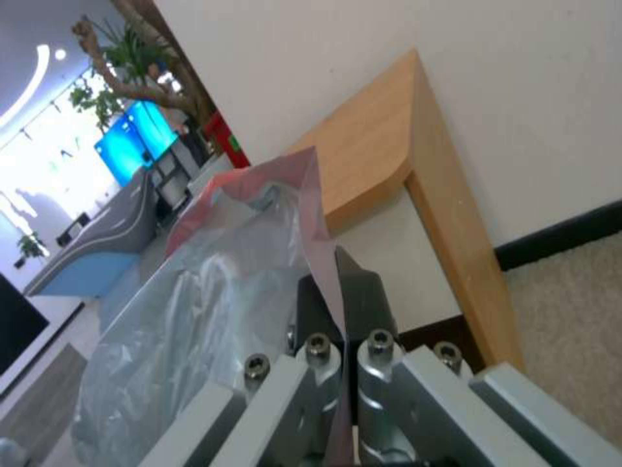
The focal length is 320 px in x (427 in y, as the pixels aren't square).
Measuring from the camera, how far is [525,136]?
607mm

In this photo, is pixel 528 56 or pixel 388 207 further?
pixel 528 56

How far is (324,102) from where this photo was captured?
0.670 metres

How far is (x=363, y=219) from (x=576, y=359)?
0.467m

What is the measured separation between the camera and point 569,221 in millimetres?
659

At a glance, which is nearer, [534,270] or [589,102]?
[589,102]

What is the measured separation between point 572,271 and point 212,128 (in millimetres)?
921

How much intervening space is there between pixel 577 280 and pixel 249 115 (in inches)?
28.66

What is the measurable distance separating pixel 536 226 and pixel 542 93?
0.227 metres

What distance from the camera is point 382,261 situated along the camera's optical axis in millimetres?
369

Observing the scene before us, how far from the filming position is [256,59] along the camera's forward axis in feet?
2.186

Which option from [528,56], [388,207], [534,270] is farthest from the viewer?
[534,270]

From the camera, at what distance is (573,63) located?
0.535 meters

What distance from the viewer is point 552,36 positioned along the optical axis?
0.525 meters

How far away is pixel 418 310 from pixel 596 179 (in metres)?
0.506

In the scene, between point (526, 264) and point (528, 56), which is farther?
point (526, 264)

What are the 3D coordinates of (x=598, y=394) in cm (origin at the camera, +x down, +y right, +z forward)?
(18.7, 44.6, 48.3)

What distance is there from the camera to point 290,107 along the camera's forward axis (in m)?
0.696

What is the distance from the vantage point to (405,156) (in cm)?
30.8

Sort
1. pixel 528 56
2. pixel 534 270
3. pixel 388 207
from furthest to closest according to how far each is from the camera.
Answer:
pixel 534 270 > pixel 528 56 > pixel 388 207

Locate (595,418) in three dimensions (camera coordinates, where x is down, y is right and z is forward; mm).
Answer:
(208, 426, 468)

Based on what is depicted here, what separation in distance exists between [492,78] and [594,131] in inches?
8.04

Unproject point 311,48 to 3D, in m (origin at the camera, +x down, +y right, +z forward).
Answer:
(-0.278, 0.001, 0.627)
